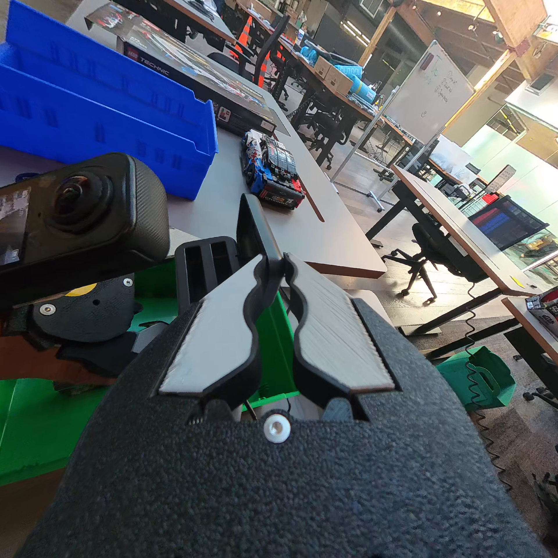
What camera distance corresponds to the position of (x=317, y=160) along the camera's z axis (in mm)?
2971

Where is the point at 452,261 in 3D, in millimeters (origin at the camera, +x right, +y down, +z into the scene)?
(1120, -113, 1510)

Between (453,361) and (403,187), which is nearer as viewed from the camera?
(453,361)

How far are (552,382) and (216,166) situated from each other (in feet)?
5.78

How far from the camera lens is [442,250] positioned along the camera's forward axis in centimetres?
156.8

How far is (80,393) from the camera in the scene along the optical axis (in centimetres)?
25.0

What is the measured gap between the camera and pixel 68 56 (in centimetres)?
37.3

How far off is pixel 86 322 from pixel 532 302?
1.92m

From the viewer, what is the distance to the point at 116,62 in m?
0.39

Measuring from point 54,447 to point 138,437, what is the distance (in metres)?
0.28

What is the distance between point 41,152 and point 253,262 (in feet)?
1.28

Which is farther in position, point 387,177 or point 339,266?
point 387,177

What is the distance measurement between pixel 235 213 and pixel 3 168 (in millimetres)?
301

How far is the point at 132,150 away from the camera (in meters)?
0.33

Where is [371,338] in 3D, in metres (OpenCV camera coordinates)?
(0.031, 0.020, 0.079)

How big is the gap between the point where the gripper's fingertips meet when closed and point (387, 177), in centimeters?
544.3

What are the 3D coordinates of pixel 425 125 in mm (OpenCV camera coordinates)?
(1650, -1729, 2645)

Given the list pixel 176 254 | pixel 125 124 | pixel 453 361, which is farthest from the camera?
pixel 453 361

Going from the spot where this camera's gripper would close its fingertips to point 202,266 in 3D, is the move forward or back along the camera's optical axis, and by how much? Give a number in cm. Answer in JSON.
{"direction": "forward", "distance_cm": 2.3}

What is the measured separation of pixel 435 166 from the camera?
3779mm

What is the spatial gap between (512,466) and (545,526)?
26.9cm

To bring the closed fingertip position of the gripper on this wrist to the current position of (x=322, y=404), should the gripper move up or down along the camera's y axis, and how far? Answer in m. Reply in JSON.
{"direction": "down", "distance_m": 0.053}

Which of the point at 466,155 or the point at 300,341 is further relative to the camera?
the point at 466,155

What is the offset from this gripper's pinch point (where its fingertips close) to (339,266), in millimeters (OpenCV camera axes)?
(136, -15, 375)

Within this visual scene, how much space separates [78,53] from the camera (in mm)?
374

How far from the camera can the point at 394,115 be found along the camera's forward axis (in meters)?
2.43

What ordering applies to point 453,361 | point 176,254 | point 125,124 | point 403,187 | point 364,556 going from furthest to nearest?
point 403,187 → point 453,361 → point 125,124 → point 176,254 → point 364,556
